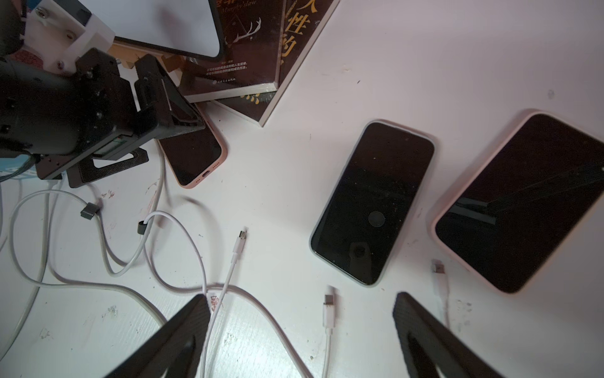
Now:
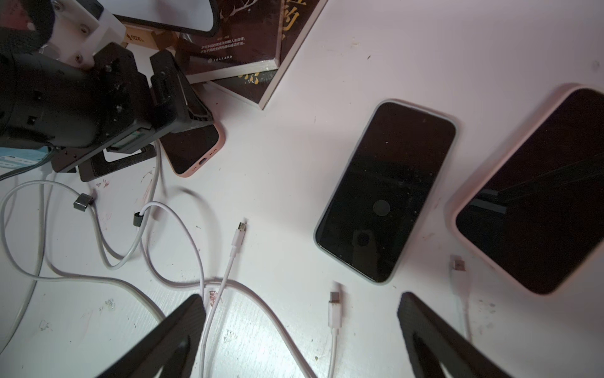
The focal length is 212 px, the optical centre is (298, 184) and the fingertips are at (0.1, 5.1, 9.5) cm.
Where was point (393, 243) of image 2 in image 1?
[380, 248]
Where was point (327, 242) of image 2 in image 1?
[322, 248]
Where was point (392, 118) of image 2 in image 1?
[379, 136]
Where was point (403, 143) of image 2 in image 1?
[388, 158]
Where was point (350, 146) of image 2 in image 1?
[342, 160]
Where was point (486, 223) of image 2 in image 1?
[462, 230]
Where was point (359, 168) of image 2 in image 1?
[350, 180]
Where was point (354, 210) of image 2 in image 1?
[346, 219]
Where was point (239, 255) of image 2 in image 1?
[240, 261]
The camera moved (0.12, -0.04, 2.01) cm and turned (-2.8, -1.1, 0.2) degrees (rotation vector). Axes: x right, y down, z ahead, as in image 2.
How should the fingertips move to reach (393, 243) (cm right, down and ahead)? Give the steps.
In image 1: (380, 248)
Lens distortion: small
Corrected for the turn = (380, 248) rotated by (2.8, 1.1, -0.2) degrees = (384, 237)
Disparity in x = 384 - 393 = -9 px, too small to triangulate
Depth ≈ 18.1 cm
Right of the camera ≈ 8.1 cm
Down from the camera ≈ 4.6 cm
Offset = (right, down, depth) - fingertips = (8.1, 4.6, 18.1) - (0.1, 5.1, 9.5) = (8.0, -0.5, 8.6) cm
Would the fingertips close on that exact spot? no
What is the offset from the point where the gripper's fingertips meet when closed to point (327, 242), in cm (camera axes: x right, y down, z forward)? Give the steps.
In image 1: (322, 248)
Lens distortion: small
Corrected for the turn = (322, 248) rotated by (2.8, 1.1, -0.2) degrees = (326, 237)
Disparity in y = 237 - 242 = -5 px, too small to triangulate
Depth ≈ 19.5 cm
Right of the camera ≈ 2.7 cm
Down from the camera ≈ 4.9 cm
Offset = (right, down, depth) - fingertips = (2.7, 4.9, 19.5) - (0.1, 5.1, 9.5) = (2.6, -0.2, 10.0) cm
Would the fingertips close on that exact spot? no
